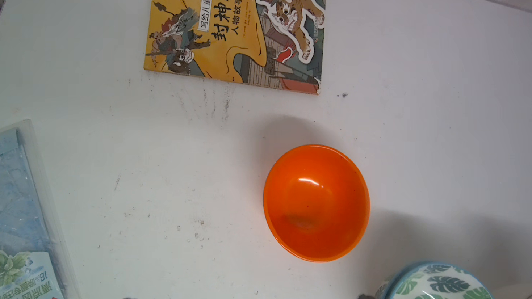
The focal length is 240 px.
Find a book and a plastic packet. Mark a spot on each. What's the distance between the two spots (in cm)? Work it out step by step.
Book: pixel (237, 11), depth ≈ 32.5 cm
Plastic packet: pixel (18, 254), depth ≈ 25.7 cm
Difference across the image ≈ 36.2 cm
Depth difference = 32.5 - 25.7 = 6.8 cm
Distance = √(difference across the image² + depth difference²) = √(36.2² + 6.8²) = 36.8 cm
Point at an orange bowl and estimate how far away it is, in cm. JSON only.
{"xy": [315, 192], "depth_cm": 29.4}
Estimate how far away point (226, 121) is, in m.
0.310
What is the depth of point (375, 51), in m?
0.349
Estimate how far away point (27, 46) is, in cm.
30.0
